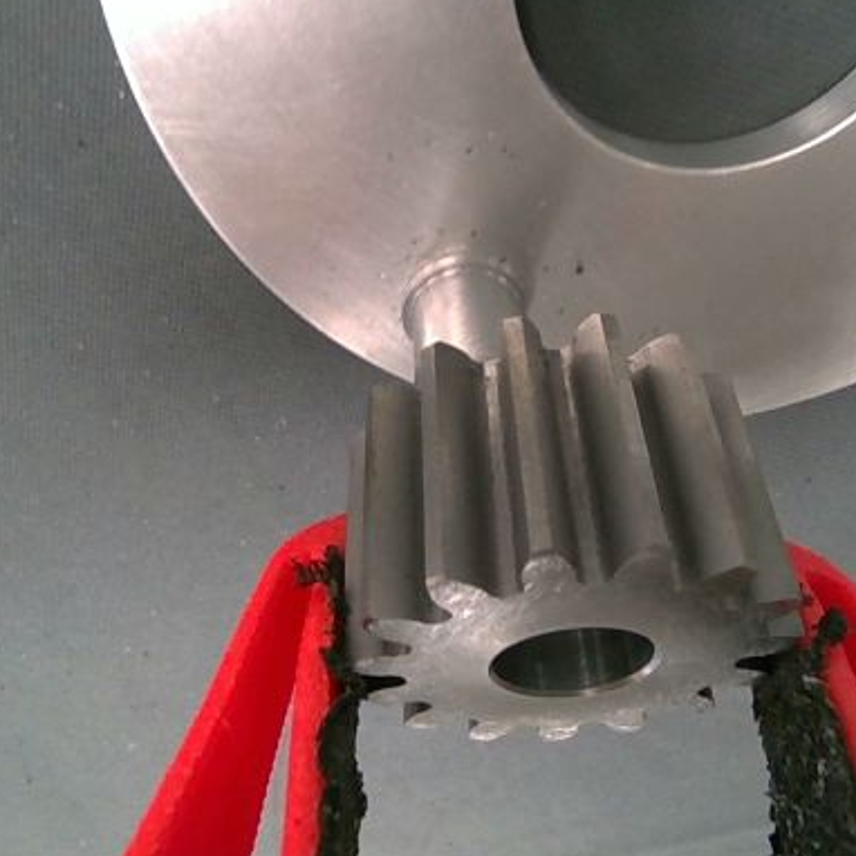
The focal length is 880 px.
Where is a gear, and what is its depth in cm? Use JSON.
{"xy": [570, 561], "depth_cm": 6.7}
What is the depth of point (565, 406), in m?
0.076
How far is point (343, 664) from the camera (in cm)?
7.6
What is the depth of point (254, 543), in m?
0.149
